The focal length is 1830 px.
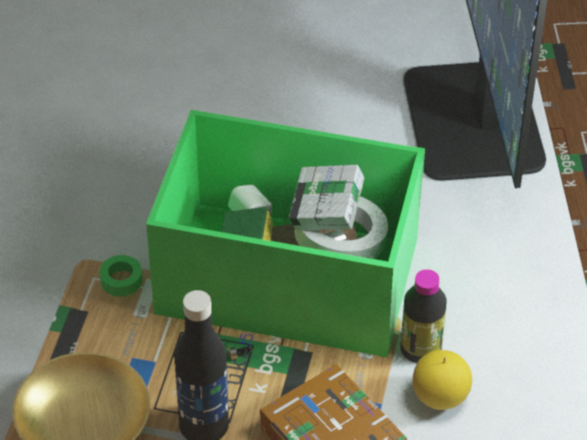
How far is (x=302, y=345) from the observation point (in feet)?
7.435

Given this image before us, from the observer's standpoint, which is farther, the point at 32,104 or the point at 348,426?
the point at 32,104

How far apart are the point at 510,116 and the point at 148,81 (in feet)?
1.919

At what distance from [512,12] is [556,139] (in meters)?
1.192

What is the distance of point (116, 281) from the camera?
90.91 inches

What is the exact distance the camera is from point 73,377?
2214 mm

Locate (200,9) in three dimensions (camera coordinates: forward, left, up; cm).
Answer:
(268.7, 13.7, 31.0)

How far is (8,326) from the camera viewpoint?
228.5cm

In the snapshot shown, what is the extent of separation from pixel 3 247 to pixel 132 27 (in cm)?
45.0

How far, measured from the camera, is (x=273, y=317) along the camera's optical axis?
2247 millimetres

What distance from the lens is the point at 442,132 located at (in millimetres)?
2503

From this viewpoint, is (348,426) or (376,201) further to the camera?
(376,201)

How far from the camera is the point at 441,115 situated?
2.525 meters

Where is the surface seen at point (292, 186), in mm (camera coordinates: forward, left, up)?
(2353, 2, 43)

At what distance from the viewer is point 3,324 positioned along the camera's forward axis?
7.502 feet

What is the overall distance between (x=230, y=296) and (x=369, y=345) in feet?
0.592

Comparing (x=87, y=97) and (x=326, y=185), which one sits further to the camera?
(x=87, y=97)
